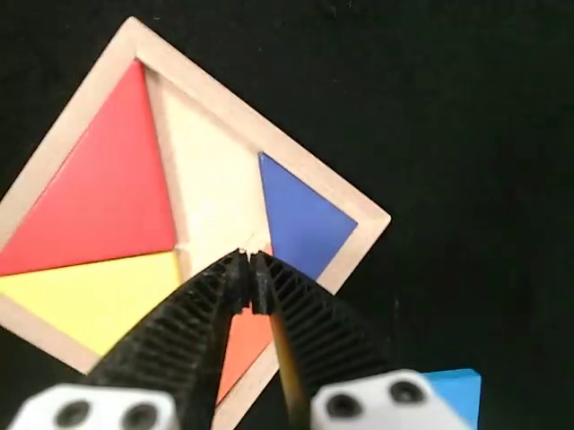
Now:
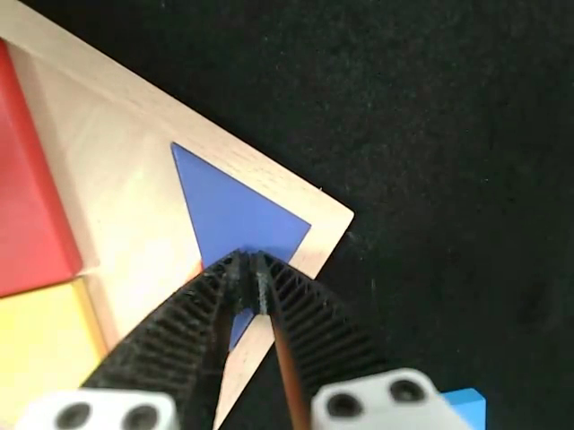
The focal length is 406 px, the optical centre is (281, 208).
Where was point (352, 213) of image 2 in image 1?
[389, 217]
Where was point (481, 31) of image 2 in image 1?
[498, 86]
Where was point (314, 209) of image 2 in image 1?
[361, 211]
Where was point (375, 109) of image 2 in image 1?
[414, 138]
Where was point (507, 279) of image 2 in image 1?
[505, 281]
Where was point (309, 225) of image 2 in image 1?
[356, 223]
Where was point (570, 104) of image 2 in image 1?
[562, 147]
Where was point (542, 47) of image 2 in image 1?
[543, 102]
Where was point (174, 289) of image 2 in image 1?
hidden
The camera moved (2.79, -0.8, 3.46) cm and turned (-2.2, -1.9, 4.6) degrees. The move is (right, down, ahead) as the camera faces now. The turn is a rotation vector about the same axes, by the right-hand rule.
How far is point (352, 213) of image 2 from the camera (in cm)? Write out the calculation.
In image 1: (389, 217)
Lens distortion: small
Without the rotation = (389, 217) rotated by (2.2, 1.9, -4.6) degrees = (403, 192)
Shift in x = 403 − 352 = 51 px
Pixels from centre = 403 − 281 = 122 px
Depth = (focal length × move right − pixels from centre × move ahead) / shift = (406 × 2.79 − 122 × 3.46) / 51 = (1132.74 − 422.12) / 51 = 710.62 / 51 = 13.9 cm
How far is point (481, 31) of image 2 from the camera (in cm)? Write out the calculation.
In image 1: (498, 86)
Lens distortion: small
Without the rotation = (498, 86) rotated by (2.2, 1.9, -4.6) degrees = (507, 48)
Shift in x = 507 − 481 = 26 px
Pixels from centre = 507 − 281 = 226 px
Depth = (focal length × move right − pixels from centre × move ahead) / shift = (406 × 2.79 − 226 × 3.46) / 26 = (1132.74 − 781.96) / 26 = 350.78 / 26 = 13.5 cm
